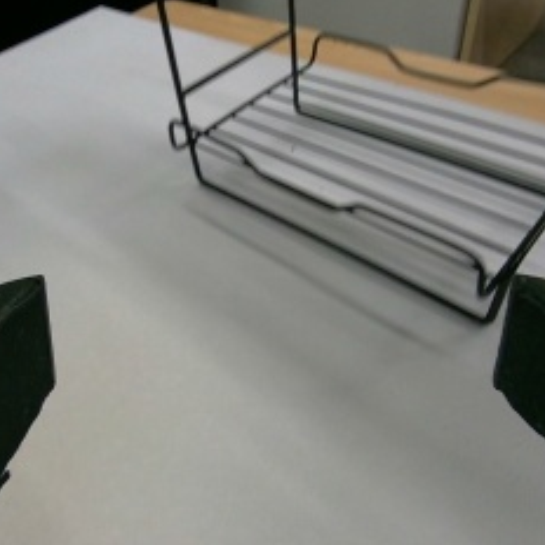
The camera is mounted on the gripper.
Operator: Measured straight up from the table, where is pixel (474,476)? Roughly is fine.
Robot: 0 cm
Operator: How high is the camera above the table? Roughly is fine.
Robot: 21 cm
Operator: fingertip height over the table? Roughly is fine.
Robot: 12 cm
